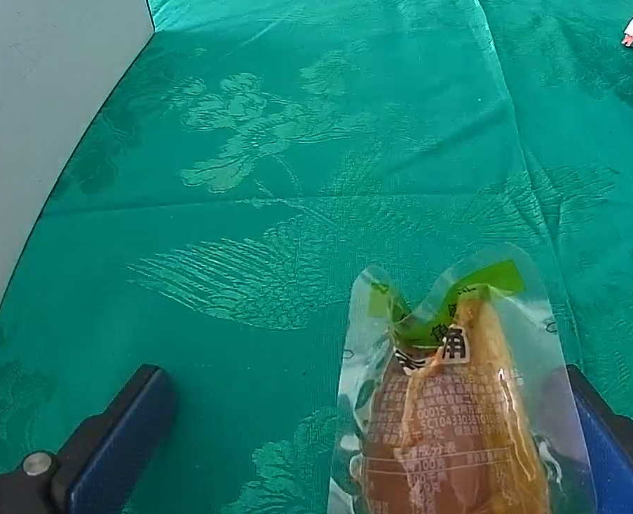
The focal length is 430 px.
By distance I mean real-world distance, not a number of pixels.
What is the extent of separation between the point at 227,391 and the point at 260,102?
0.130 m

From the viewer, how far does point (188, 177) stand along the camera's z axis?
163 millimetres

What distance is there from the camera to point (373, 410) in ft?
0.282

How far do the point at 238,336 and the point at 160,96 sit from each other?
141 millimetres

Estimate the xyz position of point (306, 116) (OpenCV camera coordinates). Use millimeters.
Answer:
(-5, -60, 178)

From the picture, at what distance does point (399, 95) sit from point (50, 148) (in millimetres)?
161

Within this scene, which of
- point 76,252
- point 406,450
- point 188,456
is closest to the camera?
point 406,450

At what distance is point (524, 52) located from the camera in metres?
0.204

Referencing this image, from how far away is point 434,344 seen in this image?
3.55 inches

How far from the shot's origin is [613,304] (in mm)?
116

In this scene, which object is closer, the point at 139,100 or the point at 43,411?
the point at 43,411

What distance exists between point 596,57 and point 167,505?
0.304m

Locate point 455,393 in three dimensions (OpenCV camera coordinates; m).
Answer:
(0.028, 0.029, 0.083)

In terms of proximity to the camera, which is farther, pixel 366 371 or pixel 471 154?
pixel 471 154

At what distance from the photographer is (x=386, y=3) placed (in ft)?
0.803

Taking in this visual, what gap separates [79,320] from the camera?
5.11 inches

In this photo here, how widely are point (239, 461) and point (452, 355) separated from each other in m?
0.061

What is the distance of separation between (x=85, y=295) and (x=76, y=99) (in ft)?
0.351

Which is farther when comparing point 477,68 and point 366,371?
point 477,68

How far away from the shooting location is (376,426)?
8.4 cm

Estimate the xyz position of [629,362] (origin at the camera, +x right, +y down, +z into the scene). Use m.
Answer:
(0.095, 0.033, 0.104)

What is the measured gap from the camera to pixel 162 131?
182 mm

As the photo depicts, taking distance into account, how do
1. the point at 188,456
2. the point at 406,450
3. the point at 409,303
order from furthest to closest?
the point at 409,303
the point at 188,456
the point at 406,450
